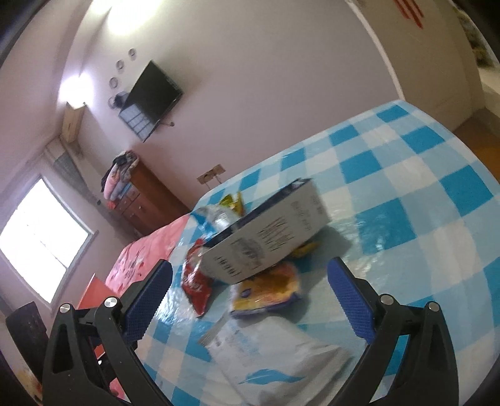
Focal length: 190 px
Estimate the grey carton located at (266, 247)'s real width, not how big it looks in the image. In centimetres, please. Close to 5.8 cm.
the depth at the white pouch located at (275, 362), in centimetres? About 11.6 cm.
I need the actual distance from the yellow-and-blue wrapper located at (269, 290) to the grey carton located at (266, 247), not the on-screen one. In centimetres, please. Somewhere around 4.4 cm.
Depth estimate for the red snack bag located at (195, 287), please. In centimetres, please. It's roughly 24.4 cm from the lens.
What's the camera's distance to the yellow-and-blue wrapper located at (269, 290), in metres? Close to 0.176 m.
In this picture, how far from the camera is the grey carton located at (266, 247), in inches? 7.2 in from the camera.
